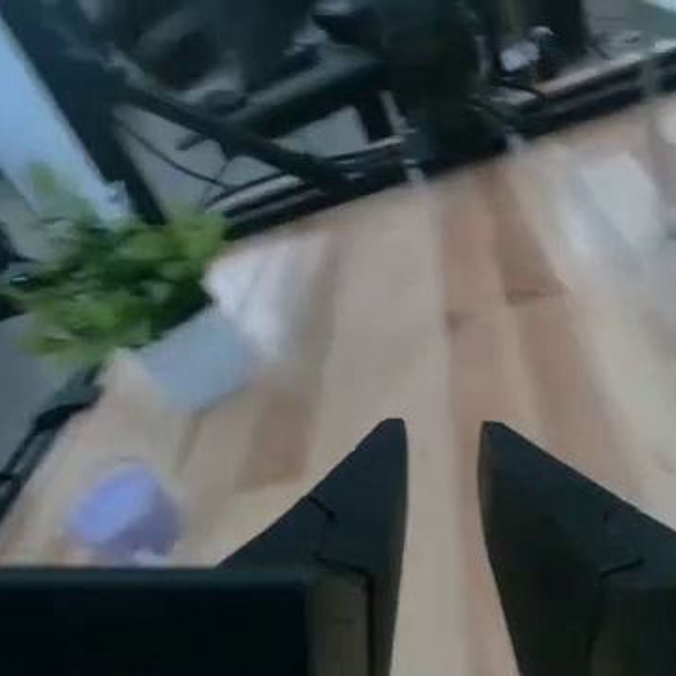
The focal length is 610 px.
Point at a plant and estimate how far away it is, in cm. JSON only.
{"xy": [107, 297], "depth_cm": 35.4}
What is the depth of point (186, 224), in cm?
37.8
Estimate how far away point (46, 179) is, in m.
0.382
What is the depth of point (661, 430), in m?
0.289
